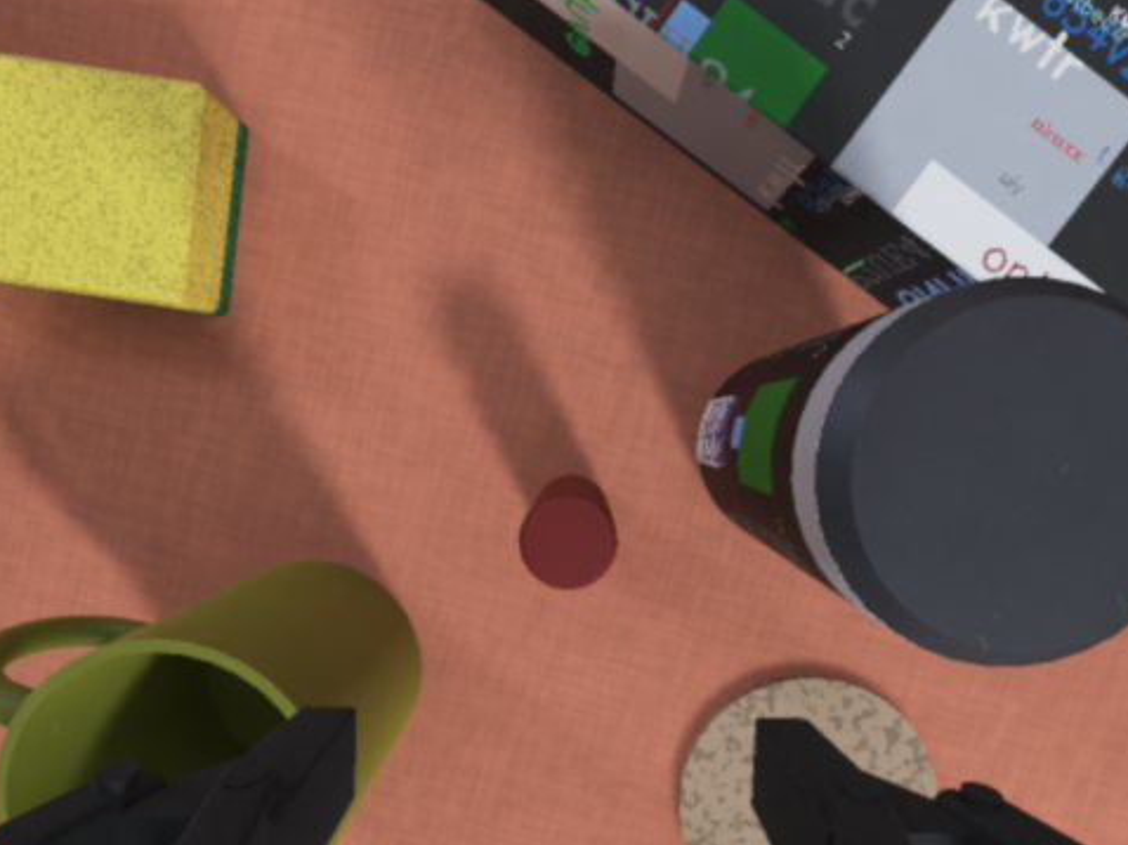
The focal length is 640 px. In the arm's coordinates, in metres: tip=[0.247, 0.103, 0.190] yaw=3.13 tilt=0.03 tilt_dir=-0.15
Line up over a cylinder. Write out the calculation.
Cylinder: at (569, 534)
Going straight down, the gripper lands at: (570, 574)
Gap right in the image: about 0.000 m
Gap up in the image: about 0.025 m
Image right, in the arm's axes = (cos(yaw), sin(yaw)) = (cos(3.13), sin(3.13)) = (-1.000, 0.012)
Image up, in the arm's axes = (-sin(yaw), cos(yaw)) = (-0.012, -1.000)
Move = gap right * image right + gap up * image up = 0.000 * (-1.000, 0.012) + 0.025 * (-0.012, -1.000) = (0.000, -0.025) m
New position = tip + move = (0.247, 0.103) + (0.000, -0.025) = (0.247, 0.078) m
Distance to move = sqrt(0.000^2 + (-0.025)^2) = 0.025 m
Lined up before the move (within 0.02 m)? 0.025 >= 0.02, so no
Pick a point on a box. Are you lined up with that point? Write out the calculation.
Box: at (966, 81)
Going straight down, the gripper lands at: (570, 574)
Gap right in the image: about 0.100 m
Gap up in the image: about 0.146 m
Image right, in the arm's axes = (cos(yaw), sin(yaw)) = (cos(3.13), sin(3.13)) = (-1.000, 0.012)
Image up, in the arm's axes = (-sin(yaw), cos(yaw)) = (-0.012, -1.000)
Move = gap right * image right + gap up * image up = 0.100 * (-1.000, 0.012) + 0.146 * (-0.012, -1.000) = (-0.102, -0.145) m
New position = tip + move = (0.247, 0.103) + (-0.102, -0.145) = (0.145, -0.042) m
Distance to move = sqrt((-0.102)^2 + (-0.145)^2) = 0.177 m
Lined up (within 0.02 m)? 0.177 >= 0.02, so no
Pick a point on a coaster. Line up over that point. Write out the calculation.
Coaster: at (728, 780)
Going straight down, the gripper lands at: (570, 574)
Gap right in the image: about 0.059 m
Gap up in the image: about -0.071 m
Image right, in the arm's axes = (cos(yaw), sin(yaw)) = (cos(3.13), sin(3.13)) = (-1.000, 0.012)
Image up, in the arm's axes = (-sin(yaw), cos(yaw)) = (-0.012, -1.000)
Move = gap right * image right + gap up * image up = 0.059 * (-1.000, 0.012) + (-0.071) * (-0.012, -1.000) = (-0.058, 0.072) m
New position = tip + move = (0.247, 0.103) + (-0.058, 0.072) = (0.189, 0.175) m
Distance to move = sqrt((-0.058)^2 + 0.072^2) = 0.092 m
Lined up before the move (within 0.02 m)? 0.092 >= 0.02, so no
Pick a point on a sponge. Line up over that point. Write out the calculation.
Sponge: at (50, 175)
Going straight down, the gripper lands at: (570, 574)
Gap right in the image: about -0.158 m
Gap up in the image: about 0.123 m
Image right, in the arm's axes = (cos(yaw), sin(yaw)) = (cos(3.13), sin(3.13)) = (-1.000, 0.012)
Image up, in the arm's axes = (-sin(yaw), cos(yaw)) = (-0.012, -1.000)
Move = gap right * image right + gap up * image up = -0.158 * (-1.000, 0.012) + 0.123 * (-0.012, -1.000) = (0.157, -0.125) m
New position = tip + move = (0.247, 0.103) + (0.157, -0.125) = (0.404, -0.022) m
Distance to move = sqrt(0.157^2 + (-0.125)^2) = 0.201 m
Lined up before the move (within 0.02 m)? 0.201 >= 0.02, so no
